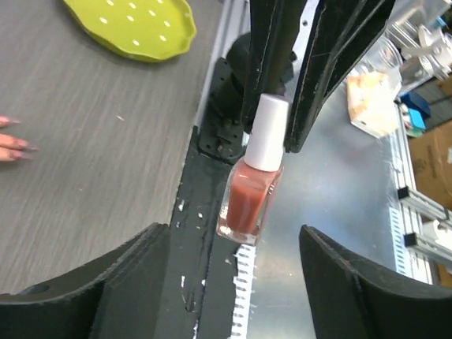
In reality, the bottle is 19 mm wide.
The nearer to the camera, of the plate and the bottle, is the bottle.
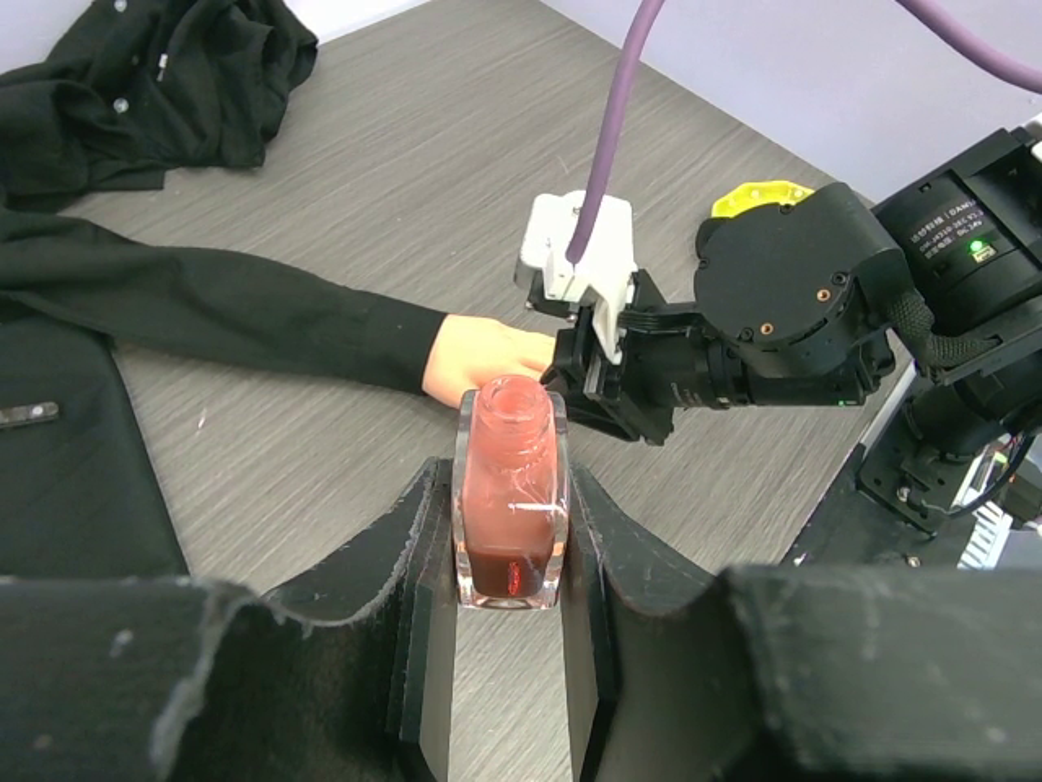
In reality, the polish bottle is 20 mm wide.
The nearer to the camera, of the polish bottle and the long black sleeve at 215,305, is the polish bottle.
